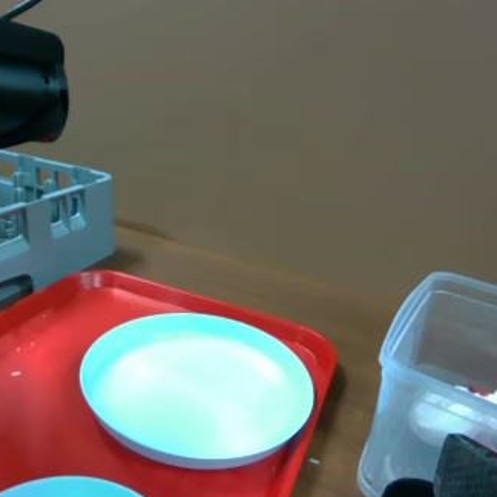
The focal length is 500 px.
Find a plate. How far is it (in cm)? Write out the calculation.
Pixel: (197, 385)
Endpoints: (80, 376), (311, 405)
Size in pixels = √((311 - 80)² + (405 - 376)²) = 233 px
Real size ≈ 18.1 cm
Depth = focal length × real size / size in pixels = 500 × 18.1 / 233 = 38.8 cm
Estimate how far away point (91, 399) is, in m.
0.370
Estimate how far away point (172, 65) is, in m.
0.630
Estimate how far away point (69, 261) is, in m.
0.576
